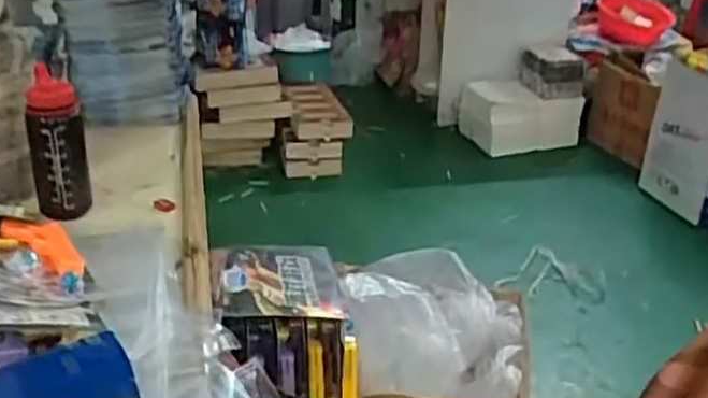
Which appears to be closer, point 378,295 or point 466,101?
point 378,295

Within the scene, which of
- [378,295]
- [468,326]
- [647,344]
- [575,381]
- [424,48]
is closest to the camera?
[378,295]

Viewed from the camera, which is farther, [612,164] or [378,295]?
[612,164]

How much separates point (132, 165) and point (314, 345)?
406 mm

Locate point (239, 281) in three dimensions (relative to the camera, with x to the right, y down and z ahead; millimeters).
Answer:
(-131, 93, 898)

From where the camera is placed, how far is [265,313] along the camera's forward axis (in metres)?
0.85

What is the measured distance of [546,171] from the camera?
251.6 centimetres

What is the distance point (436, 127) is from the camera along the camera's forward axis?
2849 millimetres

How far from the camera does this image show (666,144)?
2.22 m

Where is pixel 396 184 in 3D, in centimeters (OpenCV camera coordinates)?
(13.3, -4.7, 251.4)

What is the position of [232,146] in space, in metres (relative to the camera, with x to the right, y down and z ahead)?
(-0.379, -0.163, 2.451)

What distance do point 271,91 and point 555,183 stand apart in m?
0.91

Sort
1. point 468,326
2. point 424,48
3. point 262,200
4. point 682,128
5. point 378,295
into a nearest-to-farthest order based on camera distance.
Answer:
point 378,295
point 468,326
point 682,128
point 262,200
point 424,48

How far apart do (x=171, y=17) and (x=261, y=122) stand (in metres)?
1.24

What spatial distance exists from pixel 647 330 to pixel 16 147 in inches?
58.36

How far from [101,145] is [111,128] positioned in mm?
77

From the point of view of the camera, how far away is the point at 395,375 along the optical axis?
1.16 meters

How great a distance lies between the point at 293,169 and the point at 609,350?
3.592 feet

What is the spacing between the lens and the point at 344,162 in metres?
2.48

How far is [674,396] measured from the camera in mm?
258

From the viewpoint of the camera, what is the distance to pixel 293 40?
278.4 cm

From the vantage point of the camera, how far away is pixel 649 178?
7.548ft

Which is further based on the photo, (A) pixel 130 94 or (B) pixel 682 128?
(B) pixel 682 128
